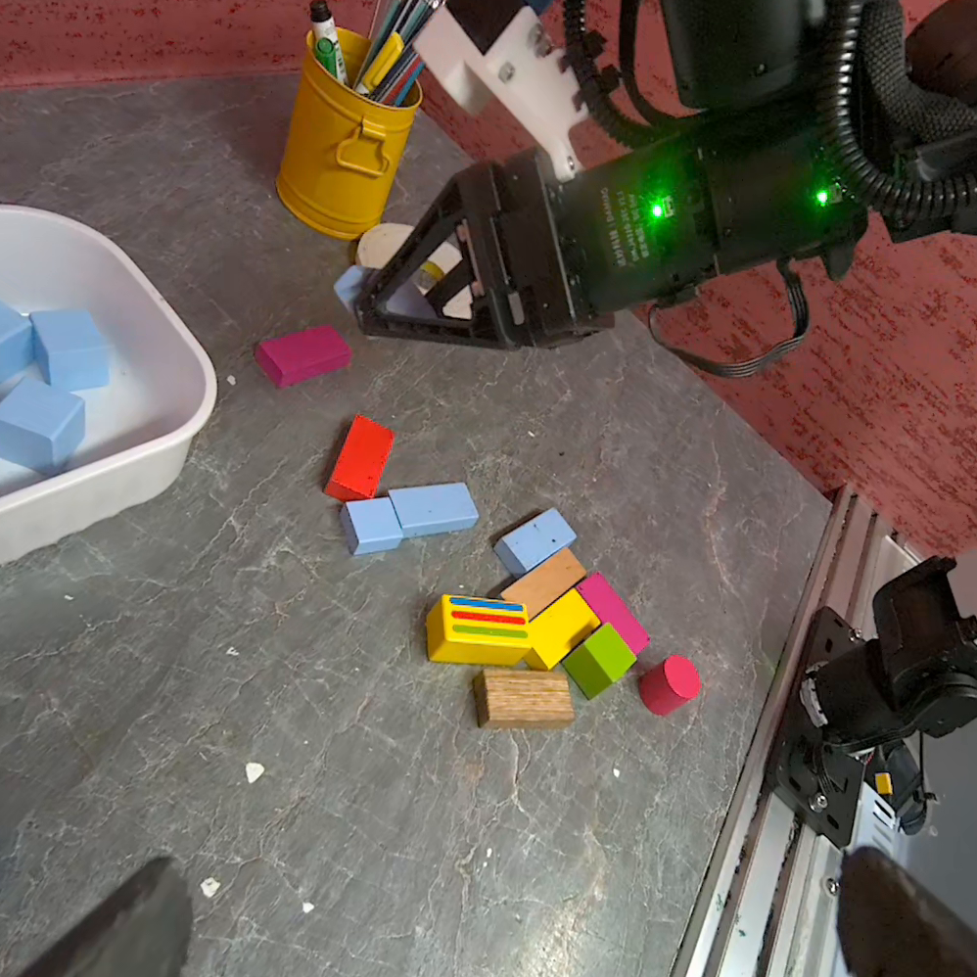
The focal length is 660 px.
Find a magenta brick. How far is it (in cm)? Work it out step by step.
Position in the image: (302, 354)
Endpoints: (261, 367), (346, 344)
Size in the image = √((346 - 261)² + (367 - 344)²) = 88 px
Actual size ≈ 6.3 cm
Distance = focal length × actual size / size in the image = 660 × 6.3 / 88 = 47.2 cm
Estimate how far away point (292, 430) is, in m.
0.44
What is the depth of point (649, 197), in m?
0.26
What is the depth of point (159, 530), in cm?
36.4
